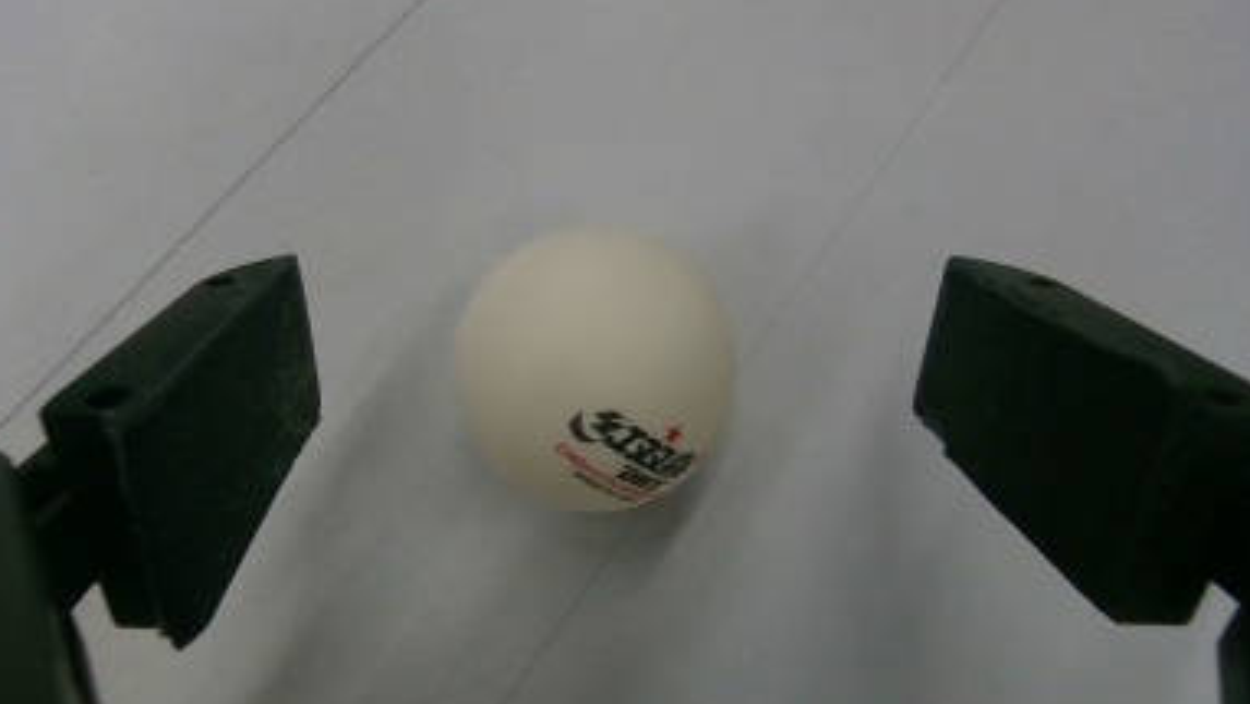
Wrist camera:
- How wide is the ball, so I know how far to open the claw?
- About 3.6 cm.
